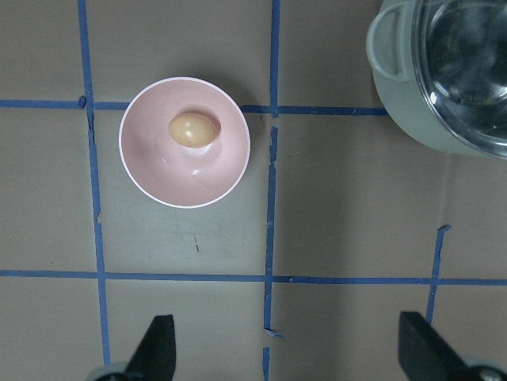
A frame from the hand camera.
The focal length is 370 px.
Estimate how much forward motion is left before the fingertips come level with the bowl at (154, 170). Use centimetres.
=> 31.4 cm
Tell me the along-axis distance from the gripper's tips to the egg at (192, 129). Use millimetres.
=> 300 mm
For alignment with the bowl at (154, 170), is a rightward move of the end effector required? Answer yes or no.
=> No
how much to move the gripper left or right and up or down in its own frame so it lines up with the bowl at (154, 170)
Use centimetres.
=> Left 14.1 cm; up 5.2 cm
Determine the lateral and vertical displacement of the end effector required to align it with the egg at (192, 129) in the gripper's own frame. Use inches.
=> Left 3.6 in; up 4.0 in
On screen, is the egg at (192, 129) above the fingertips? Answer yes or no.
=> Yes
